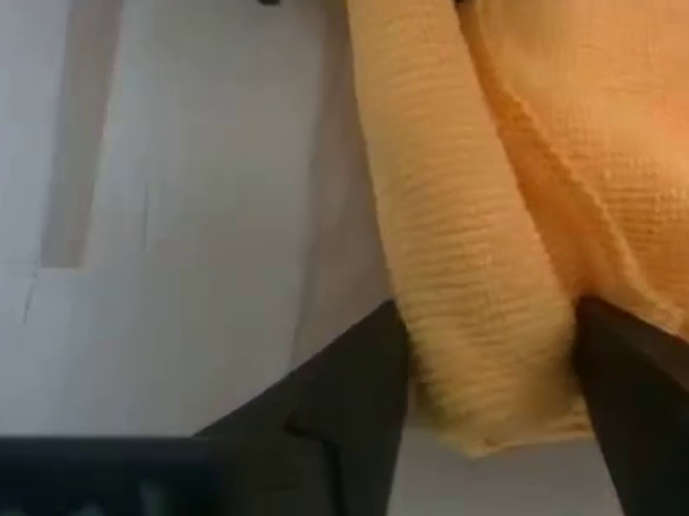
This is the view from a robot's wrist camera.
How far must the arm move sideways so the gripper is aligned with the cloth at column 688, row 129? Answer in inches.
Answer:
About 1.5 in right, I think.
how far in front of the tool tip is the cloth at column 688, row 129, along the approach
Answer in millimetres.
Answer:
Roughly 16 mm ahead of the tips.
